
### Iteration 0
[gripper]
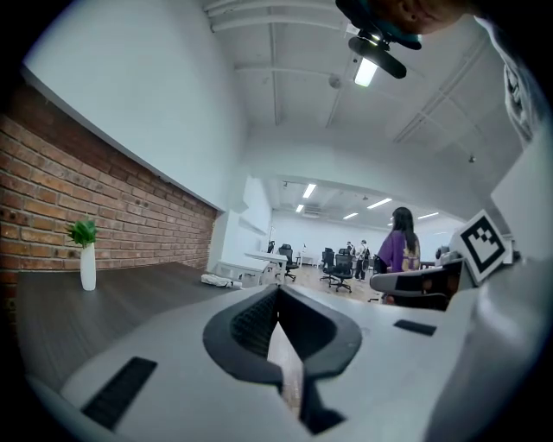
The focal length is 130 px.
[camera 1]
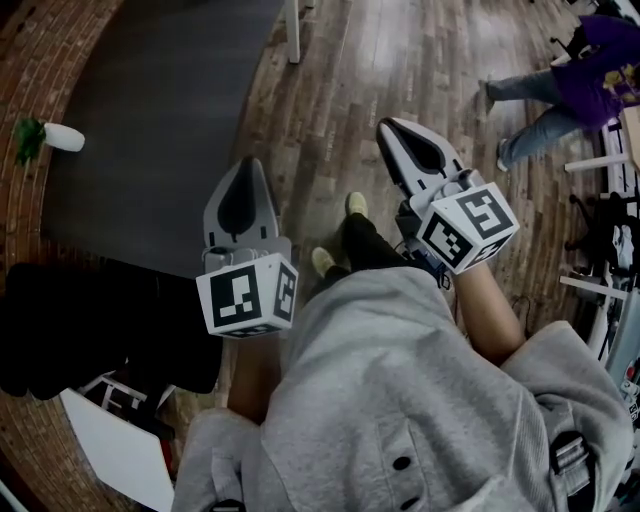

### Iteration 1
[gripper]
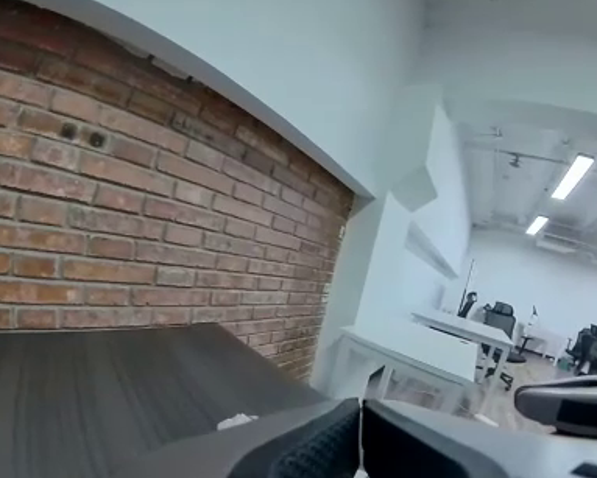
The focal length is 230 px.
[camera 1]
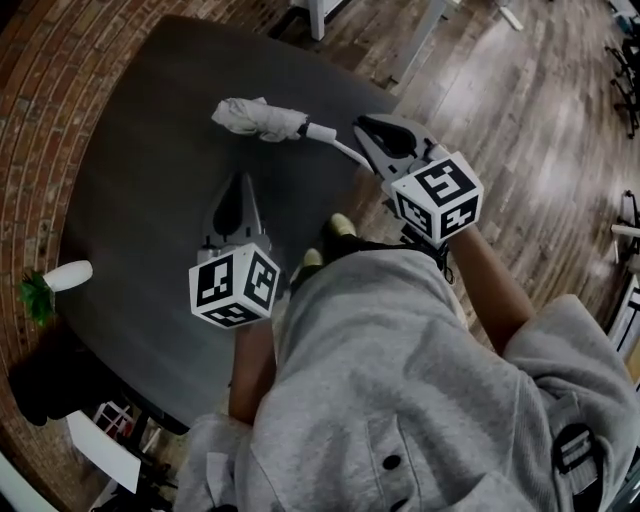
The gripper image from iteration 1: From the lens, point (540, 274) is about 3.07 meters away.
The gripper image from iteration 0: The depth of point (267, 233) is 5.42 meters.
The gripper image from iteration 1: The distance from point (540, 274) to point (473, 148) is 3.03 meters.
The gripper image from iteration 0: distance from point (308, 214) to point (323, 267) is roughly 2.16 meters
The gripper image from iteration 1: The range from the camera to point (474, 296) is 3.10 meters.
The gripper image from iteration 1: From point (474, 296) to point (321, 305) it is 3.40 meters.
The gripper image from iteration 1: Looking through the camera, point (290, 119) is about 0.74 meters away.
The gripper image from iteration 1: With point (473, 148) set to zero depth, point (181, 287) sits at -2.03 meters.
